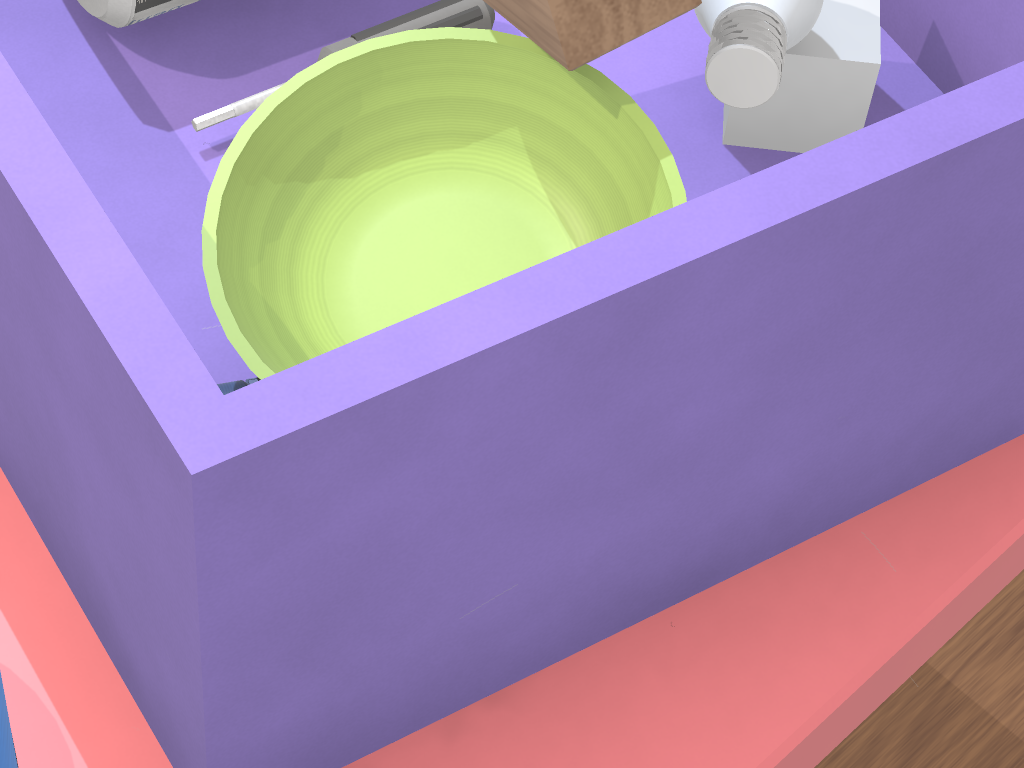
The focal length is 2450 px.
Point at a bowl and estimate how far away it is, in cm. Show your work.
Pixel: (416, 186)
Edges: (202, 256), (614, 83)
Apparent span = √((614 - 202)² + (256 - 83)²) = 447 px
Physical span ≈ 9.5 cm
Depth = focal length · physical span / apparent span = 2450 · 9.5 / 447 = 52.1 cm
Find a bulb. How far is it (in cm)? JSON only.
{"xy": [751, 45], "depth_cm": 52.5}
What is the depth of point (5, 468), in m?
0.518
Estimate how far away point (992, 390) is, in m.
0.521
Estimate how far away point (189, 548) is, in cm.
39.9
